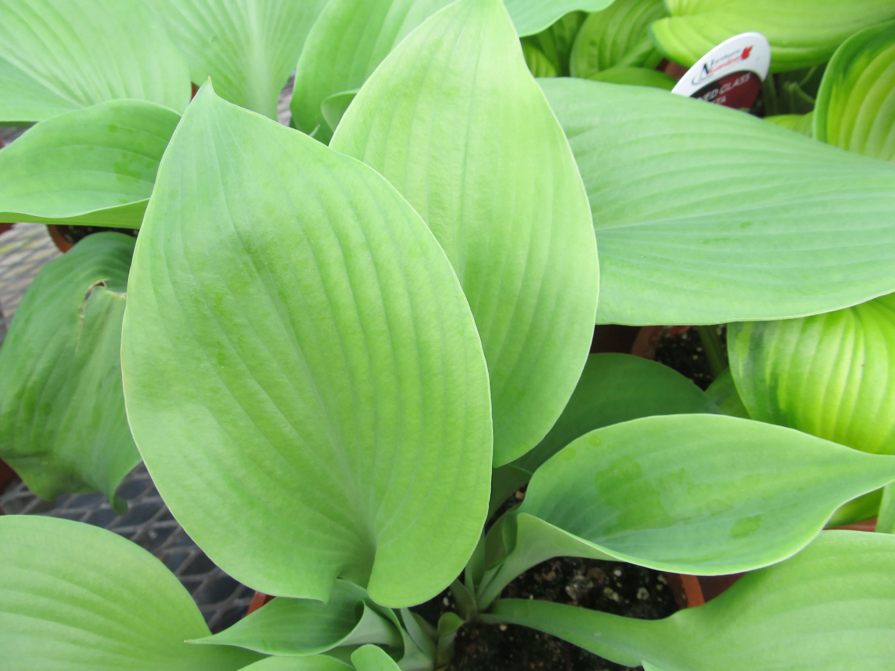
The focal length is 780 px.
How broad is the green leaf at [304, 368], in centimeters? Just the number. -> 11.5
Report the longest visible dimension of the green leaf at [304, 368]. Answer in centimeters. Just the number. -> 17.8
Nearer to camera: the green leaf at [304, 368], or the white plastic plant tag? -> green leaf
